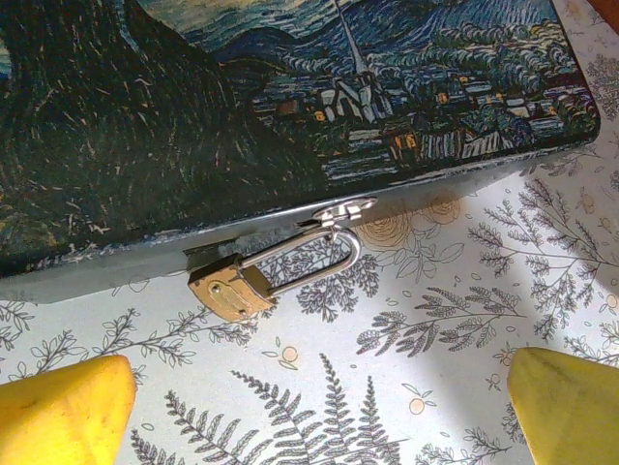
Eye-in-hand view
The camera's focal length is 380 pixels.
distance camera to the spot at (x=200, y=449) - 16.4 centimetres
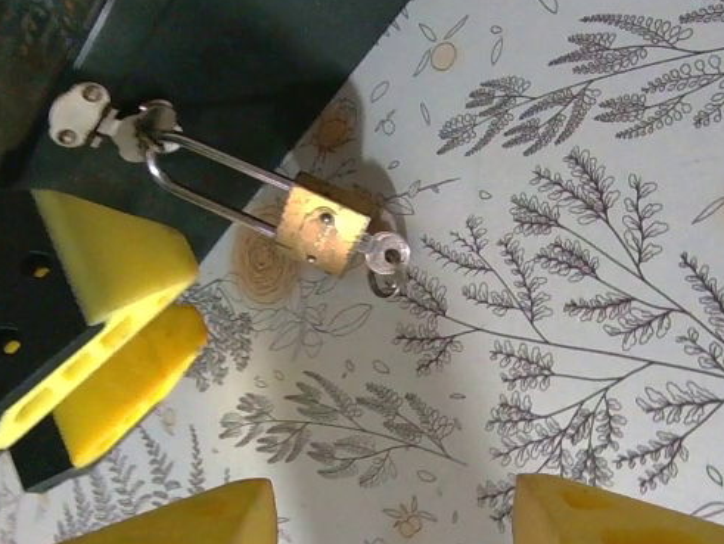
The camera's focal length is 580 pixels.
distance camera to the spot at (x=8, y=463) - 35.5 centimetres
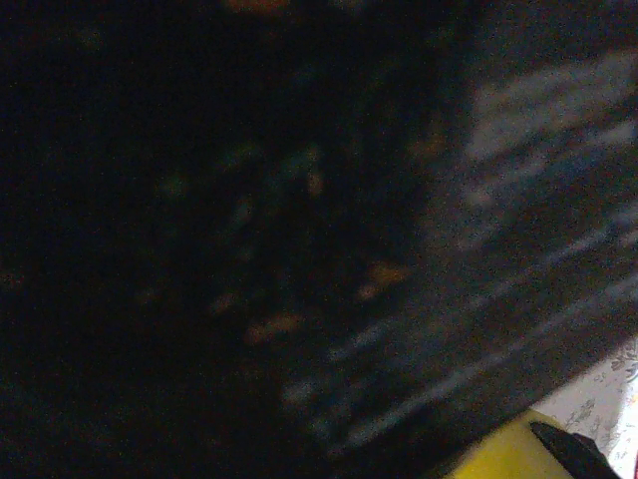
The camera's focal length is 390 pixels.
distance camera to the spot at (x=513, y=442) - 5.9 centimetres
